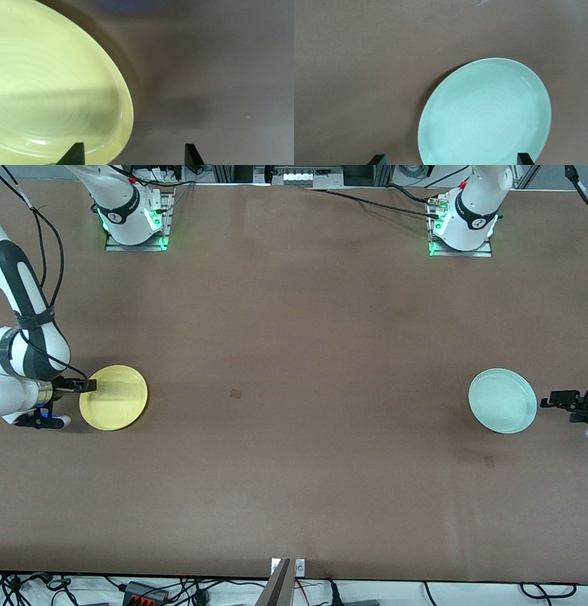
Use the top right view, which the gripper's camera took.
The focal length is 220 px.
- the green plate at <485, 124> left-right relation to gripper: right
- forward reach from fingertips to the green plate at <485, 124>: 13 cm
